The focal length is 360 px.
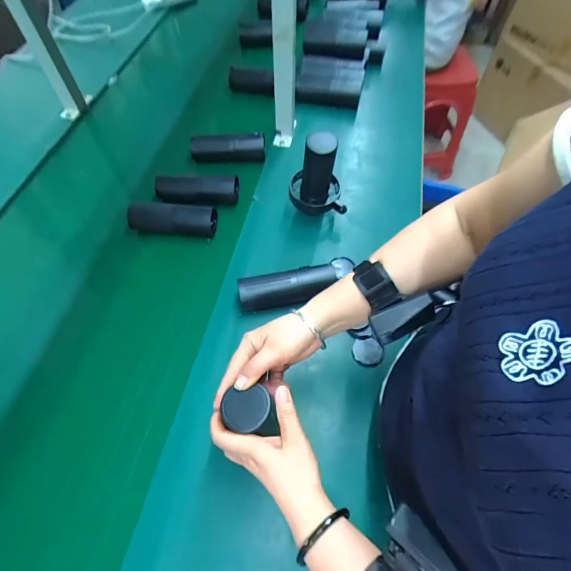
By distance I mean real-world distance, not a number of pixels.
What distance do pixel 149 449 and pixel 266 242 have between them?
0.574 meters

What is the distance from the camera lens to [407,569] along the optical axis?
0.286 metres

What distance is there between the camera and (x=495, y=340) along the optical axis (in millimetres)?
204

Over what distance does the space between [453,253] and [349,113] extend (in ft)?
2.218

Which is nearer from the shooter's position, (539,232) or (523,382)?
(523,382)

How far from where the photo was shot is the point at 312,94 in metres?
0.923

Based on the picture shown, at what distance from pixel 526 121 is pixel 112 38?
132.7cm

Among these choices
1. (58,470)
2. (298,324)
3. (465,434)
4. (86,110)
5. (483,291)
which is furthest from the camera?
(86,110)

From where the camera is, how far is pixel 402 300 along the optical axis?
38.2 centimetres

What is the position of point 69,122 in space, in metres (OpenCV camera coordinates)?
(-0.572, -0.432, 0.939)

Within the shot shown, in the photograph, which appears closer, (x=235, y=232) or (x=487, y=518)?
(x=487, y=518)

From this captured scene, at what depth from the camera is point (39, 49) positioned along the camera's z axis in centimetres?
80.2

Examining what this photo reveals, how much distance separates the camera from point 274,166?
2.701ft

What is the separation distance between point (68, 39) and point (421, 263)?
1.409m

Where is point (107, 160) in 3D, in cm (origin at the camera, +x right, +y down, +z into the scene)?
(-54.0, -37.8, 107.5)

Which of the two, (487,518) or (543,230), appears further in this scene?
(543,230)

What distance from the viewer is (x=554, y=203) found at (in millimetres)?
216

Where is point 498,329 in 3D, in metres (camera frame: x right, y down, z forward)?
(0.122, 0.025, 0.204)

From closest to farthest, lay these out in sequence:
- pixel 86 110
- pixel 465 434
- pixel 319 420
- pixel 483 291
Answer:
pixel 465 434 → pixel 483 291 → pixel 319 420 → pixel 86 110

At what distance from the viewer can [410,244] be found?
39.6cm

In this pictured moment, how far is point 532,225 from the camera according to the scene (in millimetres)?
215

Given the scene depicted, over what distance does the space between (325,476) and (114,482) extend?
23.27 inches

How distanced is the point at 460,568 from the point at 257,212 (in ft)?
2.082
